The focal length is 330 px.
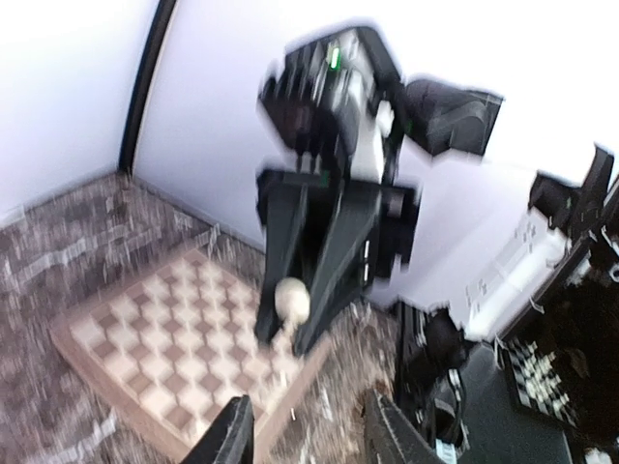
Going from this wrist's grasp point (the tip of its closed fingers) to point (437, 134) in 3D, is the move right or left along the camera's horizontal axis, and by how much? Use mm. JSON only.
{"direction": "right", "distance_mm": 97}

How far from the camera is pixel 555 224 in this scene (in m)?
0.332

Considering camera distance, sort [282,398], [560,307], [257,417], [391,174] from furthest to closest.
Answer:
[560,307]
[282,398]
[257,417]
[391,174]

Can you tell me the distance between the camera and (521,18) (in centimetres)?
41.5

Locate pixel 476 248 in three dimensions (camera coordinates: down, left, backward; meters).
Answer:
(0.032, -0.363, -0.624)

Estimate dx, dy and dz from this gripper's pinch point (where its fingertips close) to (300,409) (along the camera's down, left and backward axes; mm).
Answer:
(179, 4, -306)

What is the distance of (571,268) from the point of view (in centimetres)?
54.8

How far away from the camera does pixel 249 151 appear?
66.9cm

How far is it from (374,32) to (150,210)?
1.796ft

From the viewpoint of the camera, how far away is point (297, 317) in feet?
0.494

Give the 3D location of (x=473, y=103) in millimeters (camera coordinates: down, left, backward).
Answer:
(-100, -133, -219)

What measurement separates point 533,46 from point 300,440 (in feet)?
2.389

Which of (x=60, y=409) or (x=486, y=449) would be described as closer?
(x=60, y=409)

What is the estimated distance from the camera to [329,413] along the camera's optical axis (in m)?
0.409

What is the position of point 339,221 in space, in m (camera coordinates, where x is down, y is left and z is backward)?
(-0.006, -0.020, -0.168)

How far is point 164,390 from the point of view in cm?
32.1

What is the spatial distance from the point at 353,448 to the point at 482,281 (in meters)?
0.291

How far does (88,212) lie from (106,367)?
1.107ft

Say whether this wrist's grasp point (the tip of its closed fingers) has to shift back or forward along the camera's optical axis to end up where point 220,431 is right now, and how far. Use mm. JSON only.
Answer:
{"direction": "back", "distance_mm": 23}

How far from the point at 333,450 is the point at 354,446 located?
34mm

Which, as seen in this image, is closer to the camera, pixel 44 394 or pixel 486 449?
pixel 44 394

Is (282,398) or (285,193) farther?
(282,398)

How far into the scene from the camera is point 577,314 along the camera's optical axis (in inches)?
23.74

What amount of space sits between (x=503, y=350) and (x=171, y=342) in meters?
0.729

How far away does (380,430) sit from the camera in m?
0.071

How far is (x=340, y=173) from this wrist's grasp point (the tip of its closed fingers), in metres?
0.126

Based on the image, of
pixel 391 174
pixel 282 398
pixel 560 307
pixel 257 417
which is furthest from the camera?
pixel 560 307
